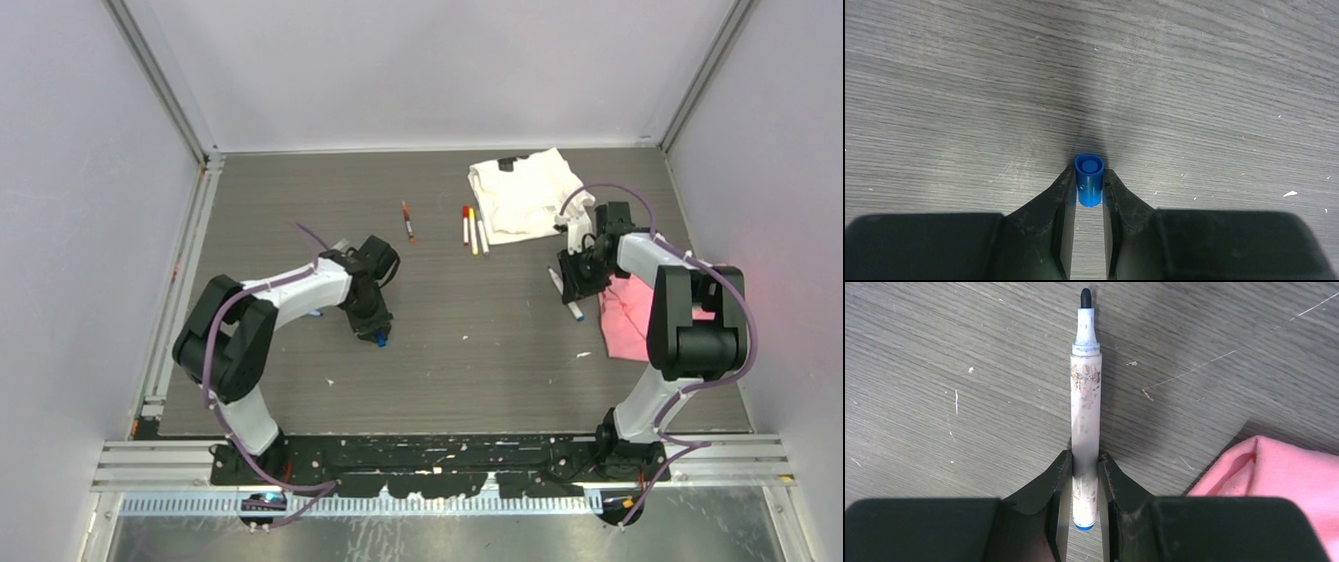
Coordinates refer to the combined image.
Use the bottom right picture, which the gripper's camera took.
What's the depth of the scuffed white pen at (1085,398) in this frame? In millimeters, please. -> about 120 mm
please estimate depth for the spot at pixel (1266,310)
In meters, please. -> about 0.102 m
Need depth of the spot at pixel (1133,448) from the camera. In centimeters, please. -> about 14.5 cm
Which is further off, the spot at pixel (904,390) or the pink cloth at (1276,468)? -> the spot at pixel (904,390)
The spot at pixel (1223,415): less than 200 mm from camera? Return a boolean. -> true
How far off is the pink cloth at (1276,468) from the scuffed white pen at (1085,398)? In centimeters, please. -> about 9.7 cm
